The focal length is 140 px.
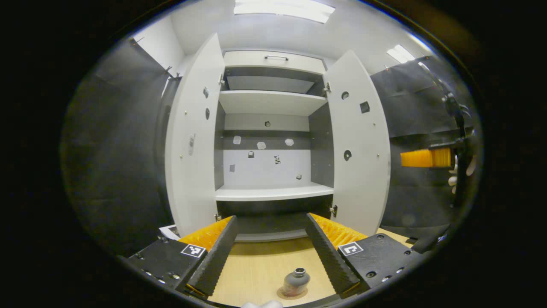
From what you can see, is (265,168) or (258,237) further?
(265,168)

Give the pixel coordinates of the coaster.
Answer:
(279, 292)

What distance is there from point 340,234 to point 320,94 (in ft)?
2.177

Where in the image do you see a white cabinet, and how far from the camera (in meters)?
(273, 102), 0.581 meters

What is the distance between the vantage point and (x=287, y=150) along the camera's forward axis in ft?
2.424

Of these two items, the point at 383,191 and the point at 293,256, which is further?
the point at 293,256

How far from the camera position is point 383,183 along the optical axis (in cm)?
25.8

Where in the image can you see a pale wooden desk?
(260, 265)

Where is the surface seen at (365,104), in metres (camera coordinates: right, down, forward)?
(0.274, -0.172, 0.311)

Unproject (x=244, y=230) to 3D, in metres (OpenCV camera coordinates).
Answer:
(-0.123, 0.358, 0.490)

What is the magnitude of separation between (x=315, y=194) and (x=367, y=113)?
0.361 m

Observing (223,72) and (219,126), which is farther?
(219,126)

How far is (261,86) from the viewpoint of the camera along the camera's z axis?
0.665 metres

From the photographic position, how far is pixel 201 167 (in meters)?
0.307

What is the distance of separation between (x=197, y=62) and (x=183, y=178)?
0.276 m

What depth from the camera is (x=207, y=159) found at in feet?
1.187

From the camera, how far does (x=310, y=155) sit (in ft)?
2.468

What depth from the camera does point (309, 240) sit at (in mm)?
566

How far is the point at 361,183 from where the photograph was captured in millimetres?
343

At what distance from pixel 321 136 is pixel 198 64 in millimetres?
593
